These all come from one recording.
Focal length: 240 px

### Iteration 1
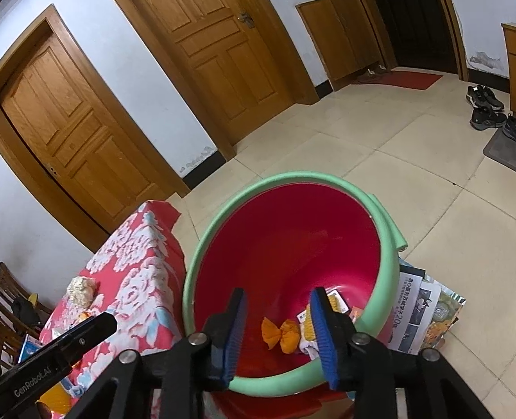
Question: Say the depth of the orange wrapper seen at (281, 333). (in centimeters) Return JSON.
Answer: {"result_cm": 34.9}

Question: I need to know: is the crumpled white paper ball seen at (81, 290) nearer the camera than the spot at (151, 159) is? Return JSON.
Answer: {"result": true}


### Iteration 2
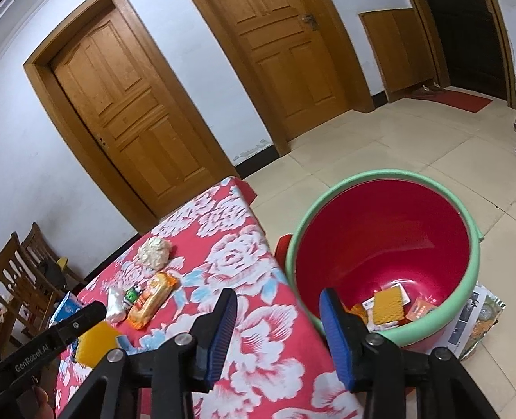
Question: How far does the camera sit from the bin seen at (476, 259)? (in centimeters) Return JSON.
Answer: {"result_cm": 15.3}

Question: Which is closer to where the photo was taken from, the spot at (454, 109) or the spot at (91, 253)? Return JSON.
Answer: {"result": "spot at (454, 109)"}

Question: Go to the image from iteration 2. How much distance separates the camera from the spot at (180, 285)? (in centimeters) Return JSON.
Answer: {"result_cm": 31.4}

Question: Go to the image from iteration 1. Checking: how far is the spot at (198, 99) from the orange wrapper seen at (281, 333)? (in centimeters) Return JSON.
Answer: {"result_cm": 164.5}

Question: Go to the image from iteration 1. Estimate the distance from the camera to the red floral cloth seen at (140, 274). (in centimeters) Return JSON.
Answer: {"result_cm": 28.4}

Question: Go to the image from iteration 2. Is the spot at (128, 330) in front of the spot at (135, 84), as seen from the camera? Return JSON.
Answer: {"result": true}

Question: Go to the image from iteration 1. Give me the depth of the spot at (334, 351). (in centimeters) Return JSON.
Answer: {"result_cm": 6.6}

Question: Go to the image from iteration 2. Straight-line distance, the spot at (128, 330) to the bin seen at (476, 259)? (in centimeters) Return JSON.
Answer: {"result_cm": 45.4}

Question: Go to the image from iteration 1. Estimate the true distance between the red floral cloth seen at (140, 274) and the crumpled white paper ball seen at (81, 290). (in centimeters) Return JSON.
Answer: {"result_cm": 14.6}

